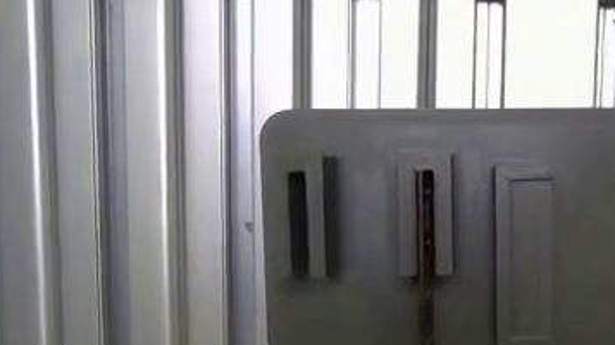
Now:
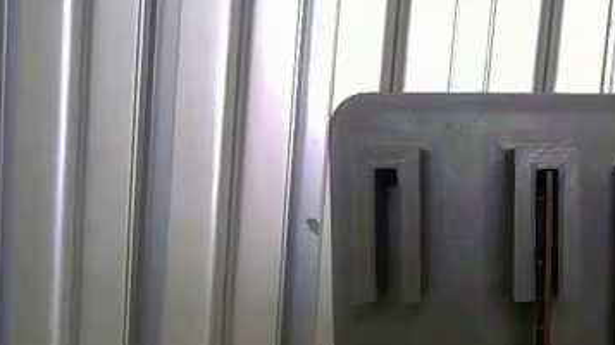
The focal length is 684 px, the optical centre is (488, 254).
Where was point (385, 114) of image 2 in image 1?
[295, 133]
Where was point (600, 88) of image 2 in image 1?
[473, 98]
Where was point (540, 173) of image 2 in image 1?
[418, 173]
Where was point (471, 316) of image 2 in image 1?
[378, 291]
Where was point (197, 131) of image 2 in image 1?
[146, 157]
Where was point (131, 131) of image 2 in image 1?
[93, 161]
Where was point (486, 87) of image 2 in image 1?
[379, 103]
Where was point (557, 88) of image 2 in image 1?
[437, 100]
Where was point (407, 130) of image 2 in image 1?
[313, 144]
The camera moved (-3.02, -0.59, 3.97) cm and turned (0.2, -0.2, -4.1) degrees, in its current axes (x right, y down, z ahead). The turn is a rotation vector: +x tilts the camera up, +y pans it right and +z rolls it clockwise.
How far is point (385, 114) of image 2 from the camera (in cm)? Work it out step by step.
Same point in image 1: (295, 133)
Lens distortion: small
With the camera's turn undone = (295, 133) rotated by (-0.2, 0.2, 4.1) degrees = (307, 122)
Parallax in x = 307 − 385 = -78 px
Pixels from centre = 307 − 488 = -181 px
Depth = (focal length × move right − pixels from centre × move ahead) / parallax = (684 × (-3.02) − (-181) × 3.97) / (-78) = (-2065.68 − (-718.57)) / (-78) = -1347.11 / (-78) = 17.3 cm
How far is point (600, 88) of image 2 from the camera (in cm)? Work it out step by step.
Same point in image 1: (473, 98)
Lens distortion: small
With the camera's turn undone = (473, 98) rotated by (-0.2, 0.2, 4.1) degrees = (486, 100)
Parallax in x = 486 − 600 = -114 px
Pixels from centre = 486 − 488 = -2 px
Depth = (focal length × move right − pixels from centre × move ahead) / parallax = (684 × (-3.02) − (-2) × 3.97) / (-114) = (-2065.68 − (-7.94)) / (-114) = -2057.74 / (-114) = 18.1 cm
